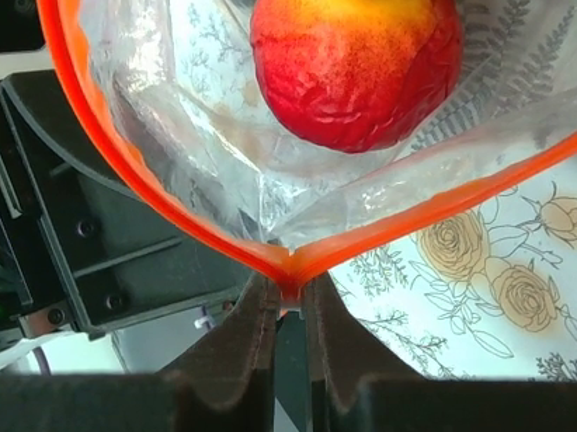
Camera distance of the surface at (10, 10)? A rough figure will do. Write numbers in words. Twenty-two centimetres.
Can you estimate how far the surface at (10, 10) is from the surface at (194, 268)? A rough figure will do. Write numbers in words. Thirteen centimetres.
What's the camera's distance to the surface at (244, 295)? A rough figure will do. Write numbers in words. Twelve centimetres.
How far off is the surface at (447, 91) from whoever took this picture? A rough figure will do. Write numbers in words. Sixteen centimetres.
